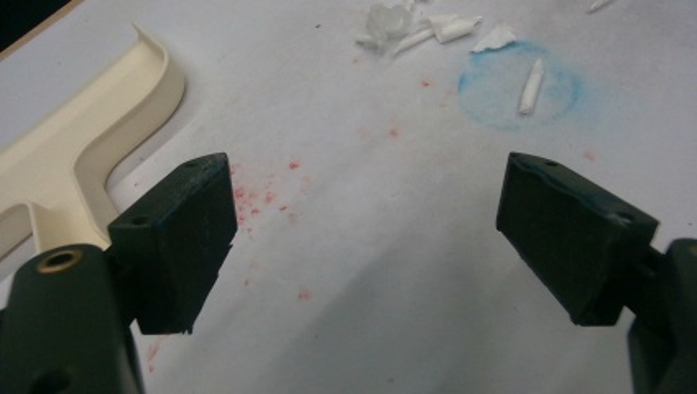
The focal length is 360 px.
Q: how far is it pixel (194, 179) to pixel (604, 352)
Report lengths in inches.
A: 4.6in.
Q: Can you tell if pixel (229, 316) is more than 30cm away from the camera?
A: No.
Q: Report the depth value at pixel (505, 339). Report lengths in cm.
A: 10.3cm.
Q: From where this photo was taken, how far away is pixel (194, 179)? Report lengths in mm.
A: 88mm.
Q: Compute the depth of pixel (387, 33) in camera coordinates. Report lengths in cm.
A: 18.4cm.
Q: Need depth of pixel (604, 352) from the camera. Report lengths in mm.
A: 95mm.
